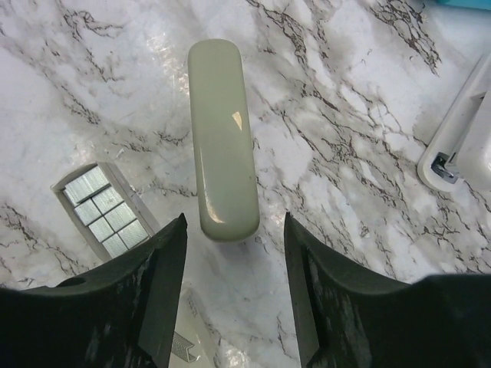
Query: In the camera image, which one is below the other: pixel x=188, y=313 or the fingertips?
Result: pixel x=188, y=313
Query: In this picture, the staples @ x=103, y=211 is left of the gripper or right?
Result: left
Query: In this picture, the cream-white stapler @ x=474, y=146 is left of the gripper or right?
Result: right
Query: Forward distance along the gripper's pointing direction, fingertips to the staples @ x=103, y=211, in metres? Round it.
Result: about 0.02 m
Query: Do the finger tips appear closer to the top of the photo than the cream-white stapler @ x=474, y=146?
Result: no
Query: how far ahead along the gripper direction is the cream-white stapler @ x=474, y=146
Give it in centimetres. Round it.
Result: about 3 cm
